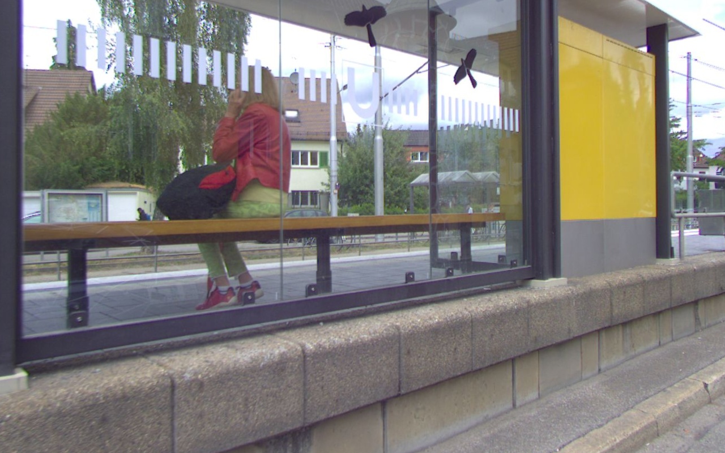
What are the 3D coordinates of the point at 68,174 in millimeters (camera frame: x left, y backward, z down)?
(1092, -2013, -184)

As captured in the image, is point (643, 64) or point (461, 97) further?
point (643, 64)

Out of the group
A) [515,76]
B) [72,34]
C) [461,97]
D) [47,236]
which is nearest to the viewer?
[72,34]

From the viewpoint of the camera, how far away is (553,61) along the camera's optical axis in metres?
4.09

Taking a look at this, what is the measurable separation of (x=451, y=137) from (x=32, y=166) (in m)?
3.35

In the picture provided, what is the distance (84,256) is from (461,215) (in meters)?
2.44

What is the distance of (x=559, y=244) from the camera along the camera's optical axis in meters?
4.20

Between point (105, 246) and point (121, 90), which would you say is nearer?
point (105, 246)

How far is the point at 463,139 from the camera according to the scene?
4.61 meters

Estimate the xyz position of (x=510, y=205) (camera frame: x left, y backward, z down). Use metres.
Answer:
(-1.18, -4.63, -0.17)

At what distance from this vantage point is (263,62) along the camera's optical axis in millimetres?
2542

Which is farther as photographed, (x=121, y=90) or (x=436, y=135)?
(x=121, y=90)

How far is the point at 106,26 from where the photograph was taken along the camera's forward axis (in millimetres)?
2037

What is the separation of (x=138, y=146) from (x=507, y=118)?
497 inches

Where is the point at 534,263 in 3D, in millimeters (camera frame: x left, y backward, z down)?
(-1214, -4092, 248)

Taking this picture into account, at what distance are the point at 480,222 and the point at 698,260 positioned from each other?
306 cm

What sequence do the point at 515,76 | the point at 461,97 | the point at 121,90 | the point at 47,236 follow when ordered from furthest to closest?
the point at 121,90 → the point at 515,76 → the point at 461,97 → the point at 47,236

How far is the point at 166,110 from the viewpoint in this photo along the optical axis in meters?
2.23

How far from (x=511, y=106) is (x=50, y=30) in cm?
354

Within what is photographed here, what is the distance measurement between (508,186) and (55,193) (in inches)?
139

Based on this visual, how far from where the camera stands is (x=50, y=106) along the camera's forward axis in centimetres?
189

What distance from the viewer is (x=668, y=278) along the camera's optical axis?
5.19 metres

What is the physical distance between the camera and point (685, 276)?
5448 millimetres
